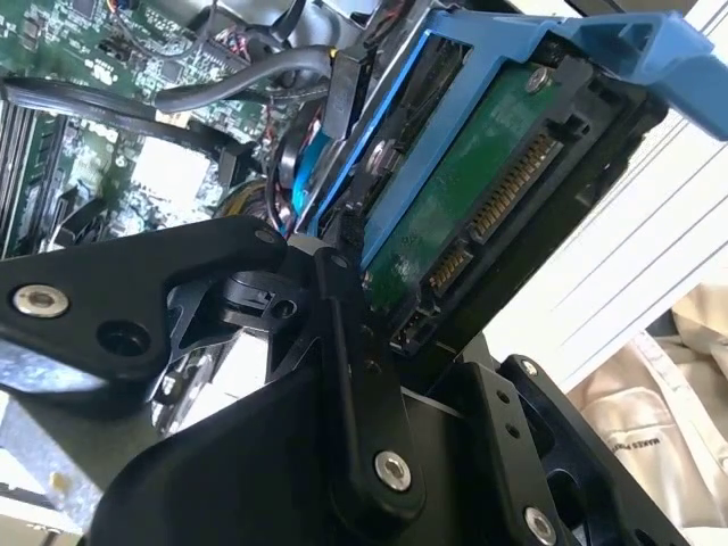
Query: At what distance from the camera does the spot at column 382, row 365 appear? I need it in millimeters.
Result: 83
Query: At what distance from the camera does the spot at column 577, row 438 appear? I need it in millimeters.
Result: 95
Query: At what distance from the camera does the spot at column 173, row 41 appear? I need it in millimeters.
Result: 286
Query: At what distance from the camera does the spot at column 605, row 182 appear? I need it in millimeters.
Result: 86
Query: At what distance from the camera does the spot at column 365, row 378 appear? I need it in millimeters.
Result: 78
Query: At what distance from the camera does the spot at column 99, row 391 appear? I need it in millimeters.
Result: 60
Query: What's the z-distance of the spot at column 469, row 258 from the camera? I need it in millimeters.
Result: 99
